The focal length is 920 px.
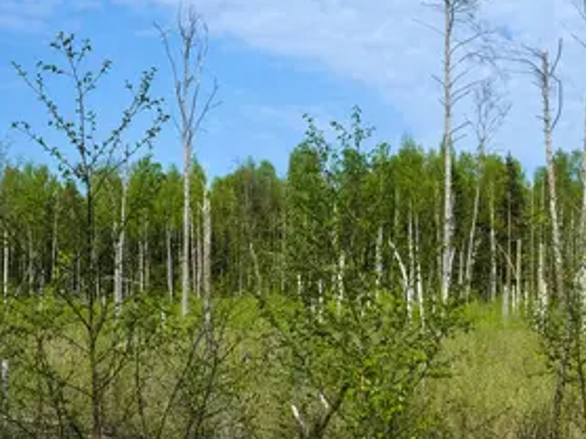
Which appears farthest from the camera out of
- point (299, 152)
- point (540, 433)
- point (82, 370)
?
point (82, 370)

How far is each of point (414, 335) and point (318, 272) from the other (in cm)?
80

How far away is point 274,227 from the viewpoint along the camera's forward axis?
8.29 m

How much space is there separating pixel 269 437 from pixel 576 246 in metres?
3.93

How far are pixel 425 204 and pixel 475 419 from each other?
2075 cm

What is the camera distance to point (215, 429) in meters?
9.04

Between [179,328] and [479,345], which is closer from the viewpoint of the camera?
[179,328]

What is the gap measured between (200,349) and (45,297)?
13.7 feet

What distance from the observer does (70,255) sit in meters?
4.78

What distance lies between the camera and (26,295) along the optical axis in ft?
20.5

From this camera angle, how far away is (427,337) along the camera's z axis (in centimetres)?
608

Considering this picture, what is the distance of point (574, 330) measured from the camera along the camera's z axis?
5.88 m

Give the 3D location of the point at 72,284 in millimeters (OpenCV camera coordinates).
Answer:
(-1222, 371, 5277)

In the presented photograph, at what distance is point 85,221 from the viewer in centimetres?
498

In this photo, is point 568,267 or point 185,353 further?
point 185,353

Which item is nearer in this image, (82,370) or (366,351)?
(366,351)

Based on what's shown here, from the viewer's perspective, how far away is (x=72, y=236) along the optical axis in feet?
16.2

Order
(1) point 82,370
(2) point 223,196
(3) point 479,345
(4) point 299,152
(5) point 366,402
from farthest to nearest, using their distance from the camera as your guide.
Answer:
(2) point 223,196 > (3) point 479,345 > (1) point 82,370 > (4) point 299,152 > (5) point 366,402

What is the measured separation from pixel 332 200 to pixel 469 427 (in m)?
5.05

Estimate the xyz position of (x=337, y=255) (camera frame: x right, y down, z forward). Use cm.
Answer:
(31, 25, 634)

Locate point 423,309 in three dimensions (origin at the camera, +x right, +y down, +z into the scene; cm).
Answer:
(89, 62, 623)

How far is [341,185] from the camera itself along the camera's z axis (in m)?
6.49

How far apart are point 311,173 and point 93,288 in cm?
226
